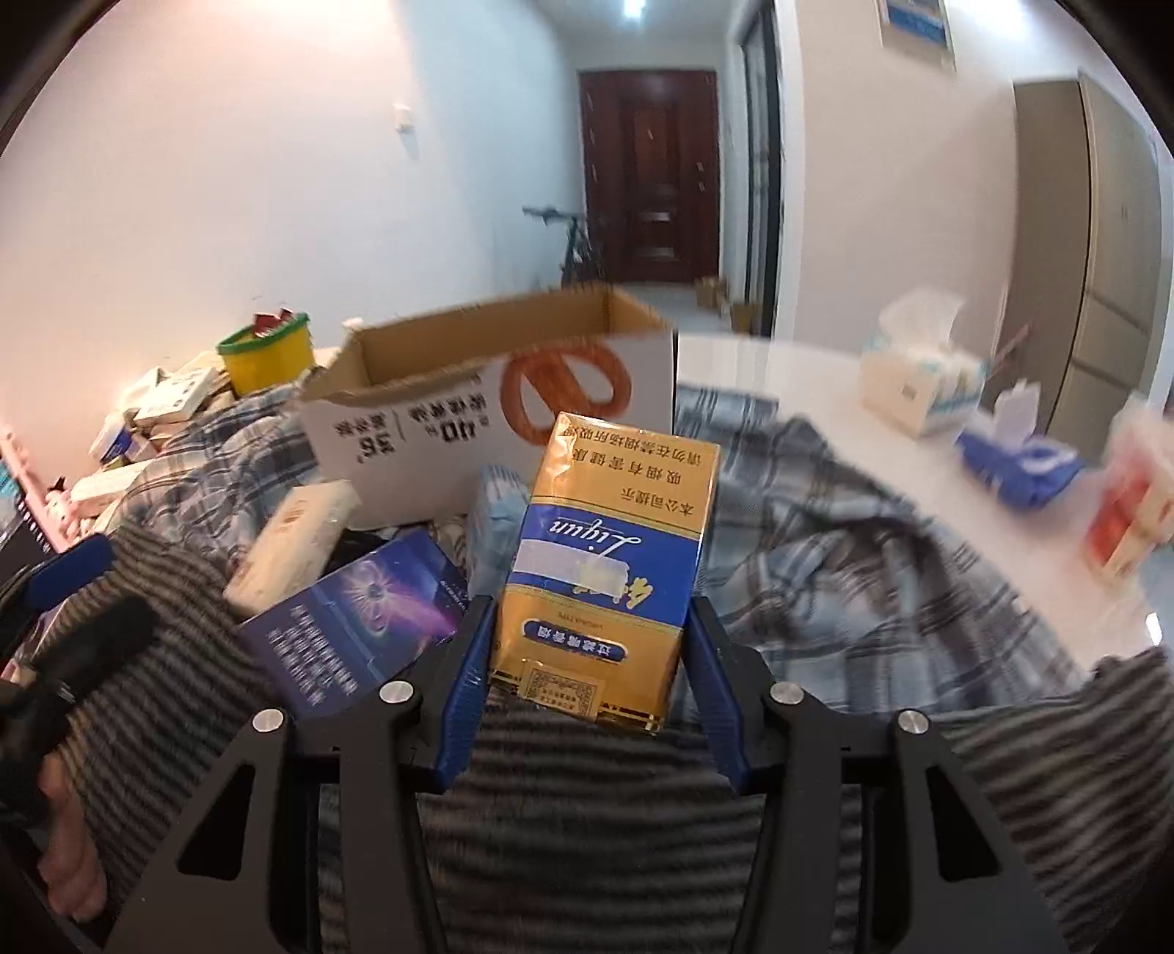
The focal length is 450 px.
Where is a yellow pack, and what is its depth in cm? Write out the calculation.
Position in the image: (596, 594)
Opposite edges: (517, 553), (691, 590)
Apparent size = √((691 − 517)² + (590 − 553)²) = 178 px
Real size ≈ 4.5 cm
Distance = focal length × real size / apparent size = 450 × 4.5 / 178 = 11.4 cm
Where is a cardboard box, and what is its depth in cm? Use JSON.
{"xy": [422, 402], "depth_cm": 22.0}
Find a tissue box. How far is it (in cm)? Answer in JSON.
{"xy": [927, 392], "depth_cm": 30.6}
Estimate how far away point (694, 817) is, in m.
0.098
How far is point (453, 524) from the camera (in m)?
0.253
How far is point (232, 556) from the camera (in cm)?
21.9
